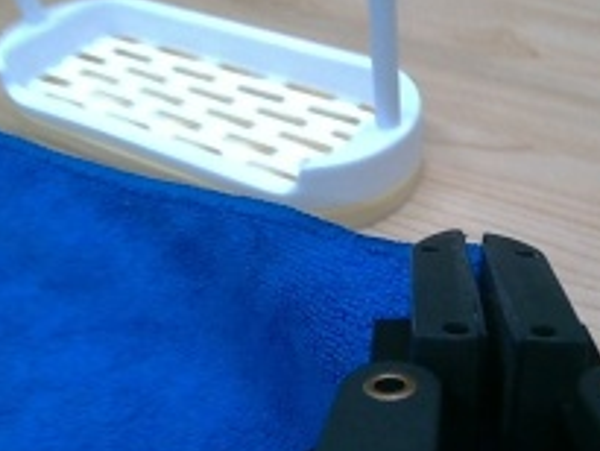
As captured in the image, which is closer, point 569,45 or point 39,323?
point 39,323

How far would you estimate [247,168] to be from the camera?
201mm

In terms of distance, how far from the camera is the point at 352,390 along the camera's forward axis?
0.070m

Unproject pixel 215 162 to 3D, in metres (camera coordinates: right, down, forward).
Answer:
(-0.025, -0.019, 0.206)

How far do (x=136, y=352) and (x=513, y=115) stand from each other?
15.4 cm

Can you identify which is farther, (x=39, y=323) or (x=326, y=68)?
(x=326, y=68)

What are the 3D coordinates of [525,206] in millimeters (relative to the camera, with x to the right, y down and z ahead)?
(72, -6, 196)

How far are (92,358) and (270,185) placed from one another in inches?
2.64

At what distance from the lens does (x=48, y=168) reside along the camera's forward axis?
224 millimetres

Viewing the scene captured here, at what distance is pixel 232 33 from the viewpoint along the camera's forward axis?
0.252 m

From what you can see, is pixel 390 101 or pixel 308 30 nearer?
pixel 390 101

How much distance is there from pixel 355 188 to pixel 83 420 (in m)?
0.093

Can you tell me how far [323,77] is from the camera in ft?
0.765

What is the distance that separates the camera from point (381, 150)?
0.185 meters

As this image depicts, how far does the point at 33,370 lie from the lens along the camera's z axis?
0.584 ft

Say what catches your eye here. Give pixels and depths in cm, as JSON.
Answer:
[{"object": "rack", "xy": [197, 92], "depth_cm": 24.6}, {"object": "towel", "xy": [21, 355], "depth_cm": 18.2}]

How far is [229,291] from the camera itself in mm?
175

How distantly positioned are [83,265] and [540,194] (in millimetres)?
142
